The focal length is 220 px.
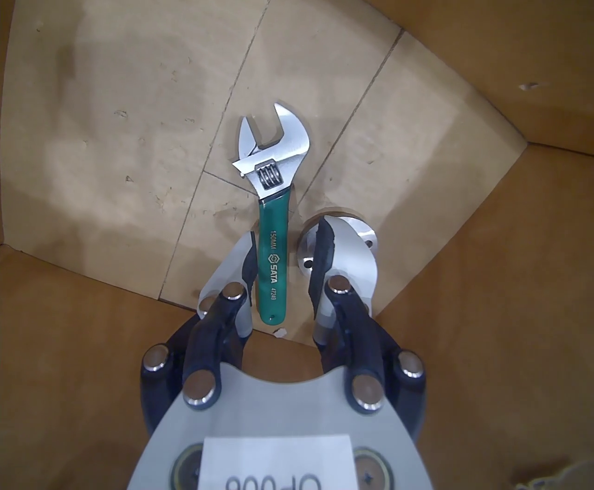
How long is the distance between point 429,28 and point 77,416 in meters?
0.244

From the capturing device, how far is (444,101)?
0.381ft

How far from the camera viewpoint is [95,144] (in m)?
0.119

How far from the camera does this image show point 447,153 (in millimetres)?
129

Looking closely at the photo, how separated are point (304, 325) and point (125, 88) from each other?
0.199 meters

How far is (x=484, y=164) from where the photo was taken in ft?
0.435

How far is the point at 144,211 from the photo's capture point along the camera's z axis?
0.455ft

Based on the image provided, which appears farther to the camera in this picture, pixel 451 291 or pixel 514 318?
pixel 451 291

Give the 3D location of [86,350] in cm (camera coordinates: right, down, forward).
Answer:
(-11.6, 6.5, 12.2)

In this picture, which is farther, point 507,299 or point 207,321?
point 507,299

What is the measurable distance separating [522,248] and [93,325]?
25.9 cm

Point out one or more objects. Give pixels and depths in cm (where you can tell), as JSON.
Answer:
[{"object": "adjustable wrench", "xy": [271, 185], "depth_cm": 12.8}, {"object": "round metal flange", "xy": [365, 233]}]

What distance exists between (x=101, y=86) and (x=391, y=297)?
0.763 ft

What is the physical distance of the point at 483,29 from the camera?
73 millimetres

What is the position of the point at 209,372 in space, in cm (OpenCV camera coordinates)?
(-2.1, 3.6, 5.9)

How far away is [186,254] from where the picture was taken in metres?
0.155

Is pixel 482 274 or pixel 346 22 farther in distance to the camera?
pixel 482 274

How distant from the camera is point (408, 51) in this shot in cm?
10.5
